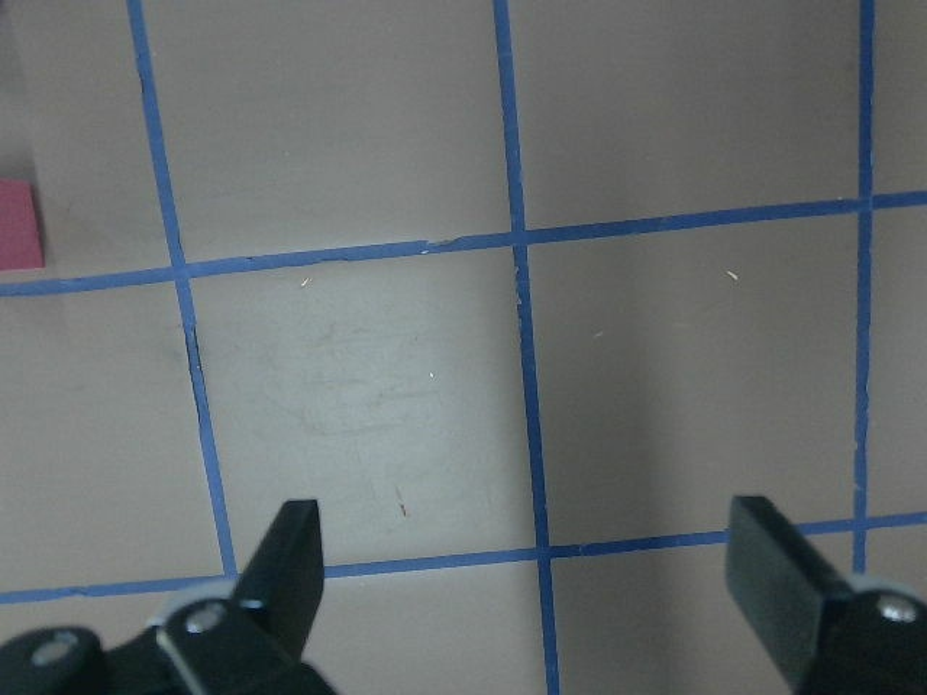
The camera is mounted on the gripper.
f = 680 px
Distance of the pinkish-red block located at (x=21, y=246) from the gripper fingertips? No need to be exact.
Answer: roughly 0.45 m
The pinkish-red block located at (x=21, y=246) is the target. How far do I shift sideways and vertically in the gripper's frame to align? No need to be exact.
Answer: 0.33 m to the left, then 0.04 m up
